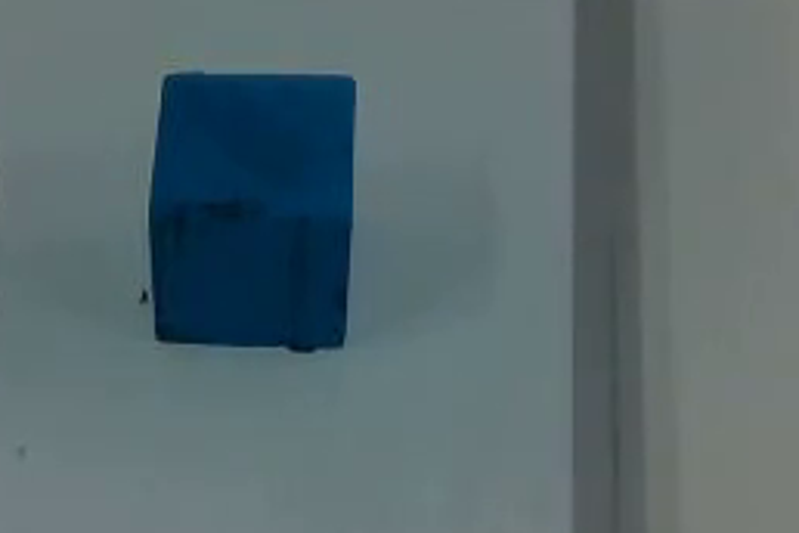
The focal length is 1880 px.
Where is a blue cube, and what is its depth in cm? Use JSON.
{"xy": [249, 209], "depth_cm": 43.6}
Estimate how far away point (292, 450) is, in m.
0.452
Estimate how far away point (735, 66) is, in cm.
53.3
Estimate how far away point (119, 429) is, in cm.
46.0
